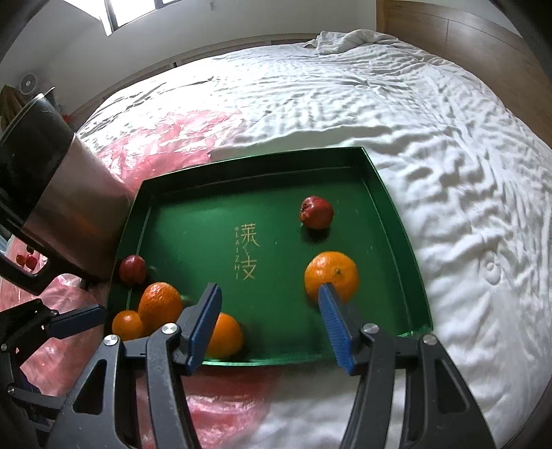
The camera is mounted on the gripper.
- How far away does the spot at pixel (137,180) sit from the point where this was shot?
- 26.6 cm
- Need the closer of the spot at pixel (321,378) and the white bed at (380,104) to the camera.
- the spot at pixel (321,378)
- Depth of the spot at pixel (207,222) from the viewer?
- 23.2 cm
